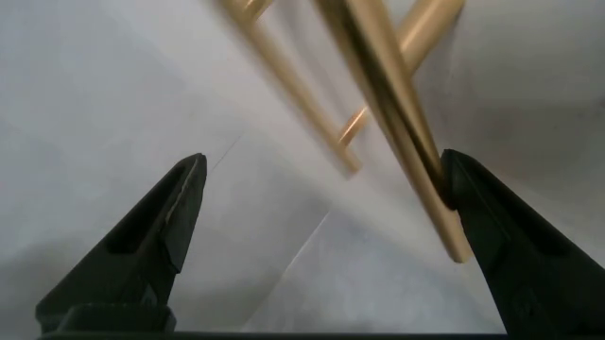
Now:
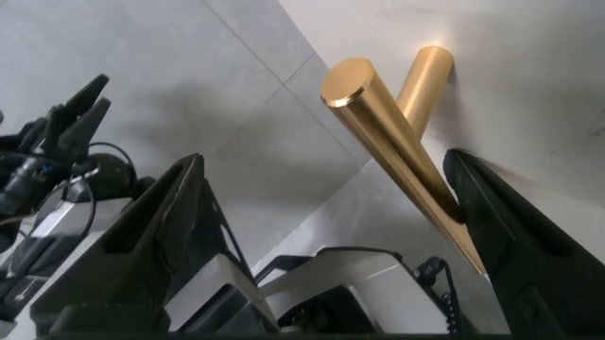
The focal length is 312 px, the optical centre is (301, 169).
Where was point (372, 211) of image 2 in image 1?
[301, 323]
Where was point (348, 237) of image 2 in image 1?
out of view
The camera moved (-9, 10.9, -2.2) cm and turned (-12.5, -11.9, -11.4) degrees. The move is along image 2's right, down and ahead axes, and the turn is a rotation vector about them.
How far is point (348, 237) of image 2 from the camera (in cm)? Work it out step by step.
In image 1: out of view, so can't triangulate
Depth by eye: about 88.2 cm
